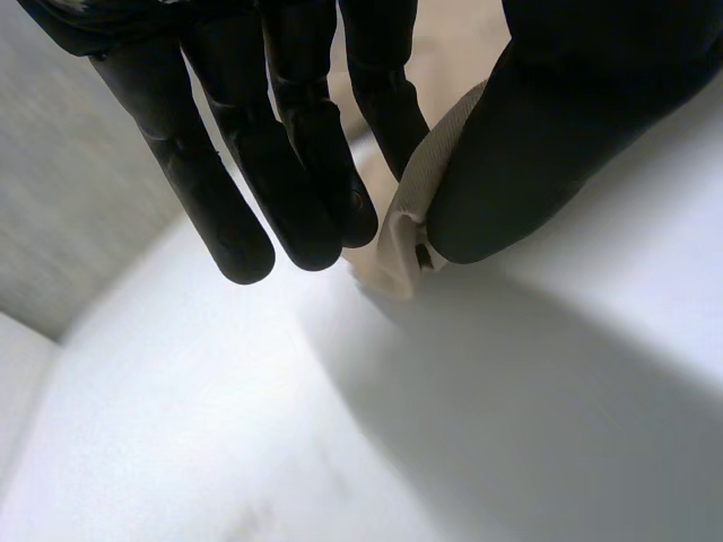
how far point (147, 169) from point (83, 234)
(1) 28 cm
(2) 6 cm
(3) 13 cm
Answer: (3)
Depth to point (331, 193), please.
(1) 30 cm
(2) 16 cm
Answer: (2)
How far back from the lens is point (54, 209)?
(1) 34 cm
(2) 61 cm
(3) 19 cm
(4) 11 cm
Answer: (2)
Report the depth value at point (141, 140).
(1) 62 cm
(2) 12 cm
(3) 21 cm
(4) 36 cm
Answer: (1)
